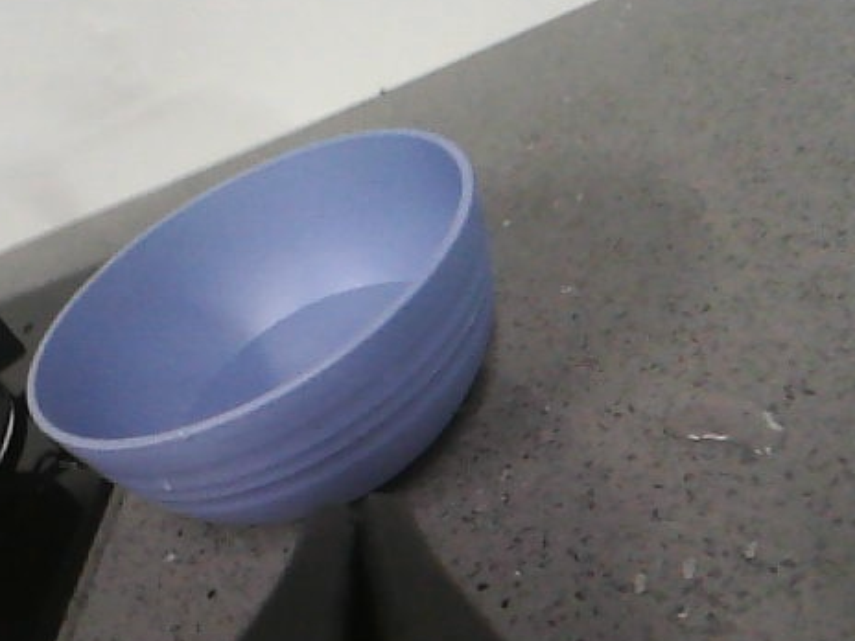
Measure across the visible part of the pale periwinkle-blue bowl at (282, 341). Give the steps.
Real size ≈ 12.2 cm
Edges: (69, 450), (486, 242)
Size in the image = √((486 − 69)² + (450 − 242)²) = 466 px
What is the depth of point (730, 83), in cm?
37.6
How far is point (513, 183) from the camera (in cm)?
39.2
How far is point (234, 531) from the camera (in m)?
0.295
